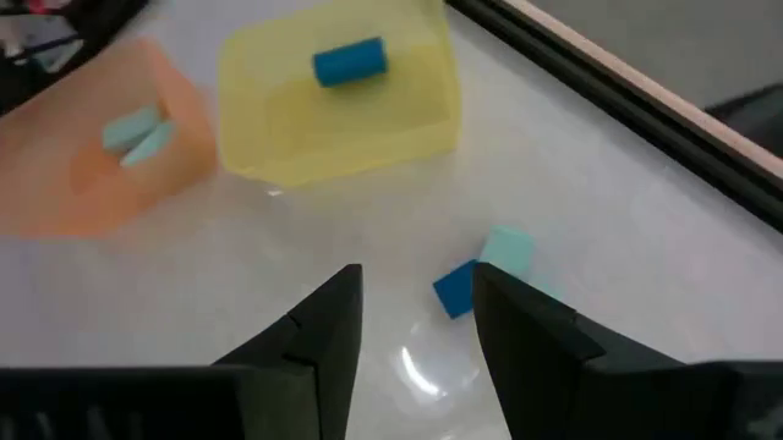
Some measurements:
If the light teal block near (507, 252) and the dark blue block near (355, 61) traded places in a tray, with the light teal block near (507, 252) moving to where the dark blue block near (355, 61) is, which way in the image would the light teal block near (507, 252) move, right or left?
left
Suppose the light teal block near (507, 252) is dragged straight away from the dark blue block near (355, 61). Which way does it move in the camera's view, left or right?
right
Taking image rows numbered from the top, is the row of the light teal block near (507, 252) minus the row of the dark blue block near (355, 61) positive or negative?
positive
